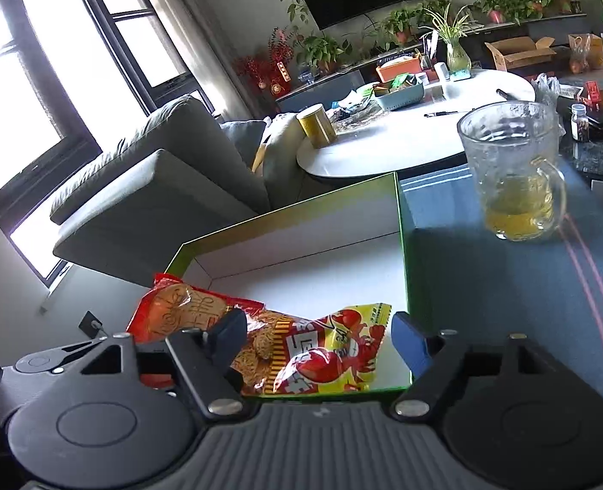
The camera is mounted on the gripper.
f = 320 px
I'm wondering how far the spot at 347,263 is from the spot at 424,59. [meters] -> Somewhere around 1.039 m.
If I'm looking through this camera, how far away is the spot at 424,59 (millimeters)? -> The spot at 424,59 sits about 966 mm away.
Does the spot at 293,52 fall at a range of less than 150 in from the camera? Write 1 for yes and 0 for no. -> 1
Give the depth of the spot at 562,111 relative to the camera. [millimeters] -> About 548 mm from the camera.
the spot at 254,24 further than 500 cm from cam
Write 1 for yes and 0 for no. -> 0
